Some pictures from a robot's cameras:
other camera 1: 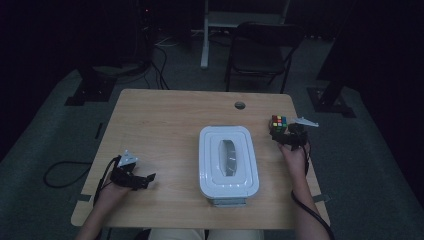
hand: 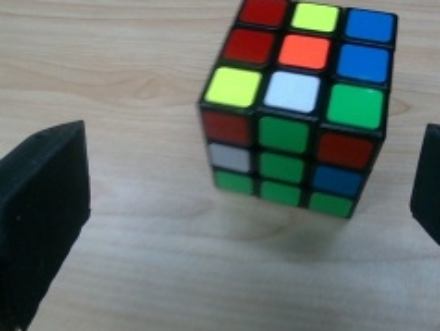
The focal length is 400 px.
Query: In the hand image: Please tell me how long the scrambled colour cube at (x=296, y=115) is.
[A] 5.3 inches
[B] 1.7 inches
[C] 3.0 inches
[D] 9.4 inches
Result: C
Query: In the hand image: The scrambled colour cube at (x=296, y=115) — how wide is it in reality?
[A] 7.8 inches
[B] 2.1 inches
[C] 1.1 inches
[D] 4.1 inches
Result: B
